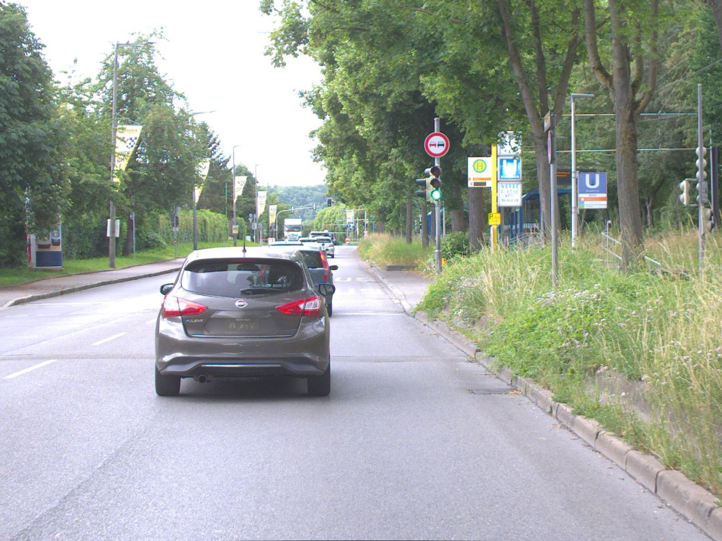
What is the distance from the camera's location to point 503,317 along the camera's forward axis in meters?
22.9

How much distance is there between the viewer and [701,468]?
892cm

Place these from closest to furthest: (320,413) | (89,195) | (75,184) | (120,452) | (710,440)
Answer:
(710,440)
(120,452)
(320,413)
(75,184)
(89,195)

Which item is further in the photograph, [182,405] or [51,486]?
[182,405]

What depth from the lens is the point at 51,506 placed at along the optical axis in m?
9.13

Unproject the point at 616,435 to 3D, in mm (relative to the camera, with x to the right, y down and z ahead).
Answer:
(1868, 1201, 11312)

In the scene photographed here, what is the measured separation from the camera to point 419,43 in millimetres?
30381

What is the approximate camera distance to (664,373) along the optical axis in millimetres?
12325

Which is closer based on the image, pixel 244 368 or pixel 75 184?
pixel 244 368

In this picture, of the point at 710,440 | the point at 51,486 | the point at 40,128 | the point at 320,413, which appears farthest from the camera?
the point at 40,128

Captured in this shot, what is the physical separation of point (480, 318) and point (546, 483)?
15.2 metres

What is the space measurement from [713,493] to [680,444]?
101cm

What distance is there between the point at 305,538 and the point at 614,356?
6.66m

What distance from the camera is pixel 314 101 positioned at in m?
67.4

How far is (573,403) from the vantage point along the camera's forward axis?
13.8 metres

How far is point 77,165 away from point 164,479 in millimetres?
48976

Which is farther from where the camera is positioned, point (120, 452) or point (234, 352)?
point (234, 352)

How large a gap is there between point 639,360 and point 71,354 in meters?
10.8

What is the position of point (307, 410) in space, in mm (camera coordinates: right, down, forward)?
(-510, 1318, 14604)

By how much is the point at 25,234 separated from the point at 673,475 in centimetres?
5048

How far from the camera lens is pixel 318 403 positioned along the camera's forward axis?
49.9ft

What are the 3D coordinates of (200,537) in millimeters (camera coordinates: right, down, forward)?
(-847, 1401, 8151)

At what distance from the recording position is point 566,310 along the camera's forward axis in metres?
17.5
